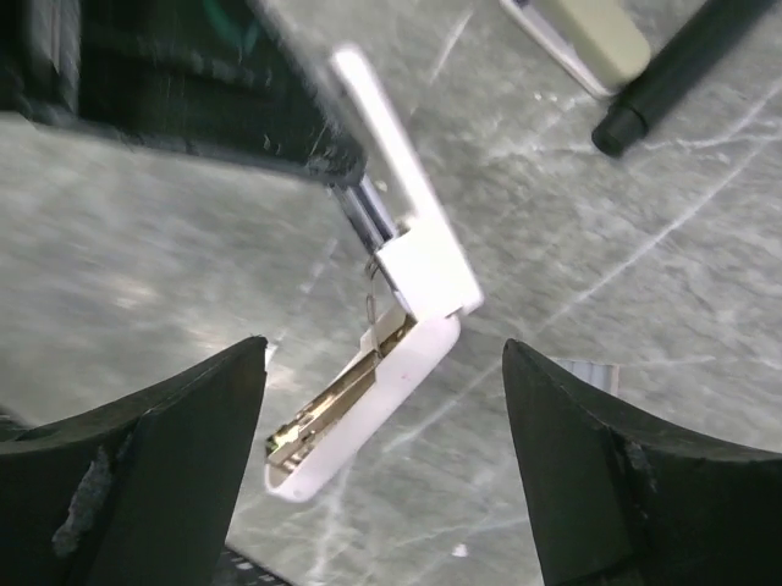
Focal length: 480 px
* **gripper approach offset of the white stapler at pixel column 413, row 250:** 1.5 inches
* **fingertip-to-white stapler at pixel column 413, row 250 lateral offset:** 0.4 inches right
